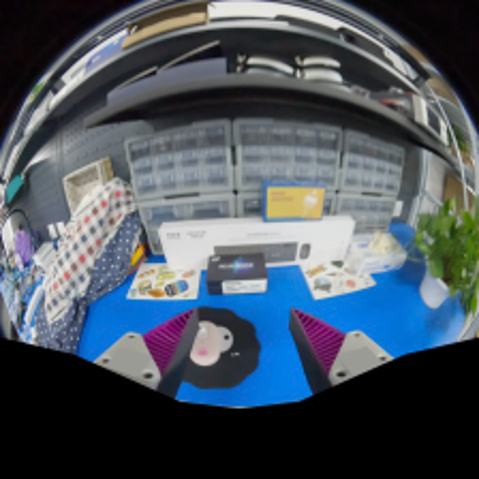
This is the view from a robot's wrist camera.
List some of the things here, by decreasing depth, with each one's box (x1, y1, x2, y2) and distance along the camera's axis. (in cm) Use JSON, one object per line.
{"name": "clear plastic container", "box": [336, 192, 396, 233], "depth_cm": 51.8}
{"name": "clear plastic container", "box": [139, 192, 235, 254], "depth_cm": 50.0}
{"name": "clear plastic container", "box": [237, 192, 336, 218], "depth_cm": 49.3}
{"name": "sticker sheet", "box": [126, 263, 201, 299], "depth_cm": 49.2}
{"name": "white keyboard box", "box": [158, 216, 355, 269], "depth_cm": 47.7}
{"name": "sticker sheet", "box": [302, 261, 376, 299], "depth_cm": 46.4}
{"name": "black box", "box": [205, 252, 267, 295], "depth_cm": 43.7}
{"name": "clear plastic container", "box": [126, 120, 233, 201], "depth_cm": 42.8}
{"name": "clear plastic container", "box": [340, 130, 404, 195], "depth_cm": 42.1}
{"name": "yellow and blue box", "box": [263, 180, 325, 222], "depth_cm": 42.0}
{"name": "clear plastic container", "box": [233, 120, 342, 190], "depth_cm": 41.4}
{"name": "pink mouse", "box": [190, 321, 233, 366], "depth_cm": 31.7}
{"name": "black mouse pad", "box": [184, 306, 261, 389], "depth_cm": 30.4}

